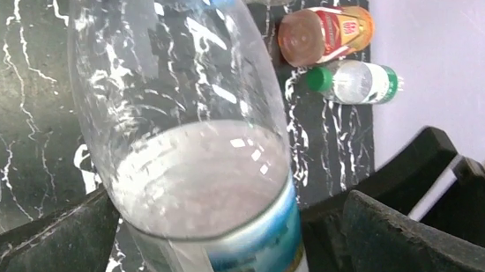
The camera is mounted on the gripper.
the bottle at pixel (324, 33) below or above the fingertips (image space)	Above
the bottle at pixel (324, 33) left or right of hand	Right
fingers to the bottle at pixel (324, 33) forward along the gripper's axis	12.3 inches
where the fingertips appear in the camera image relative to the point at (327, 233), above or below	Above
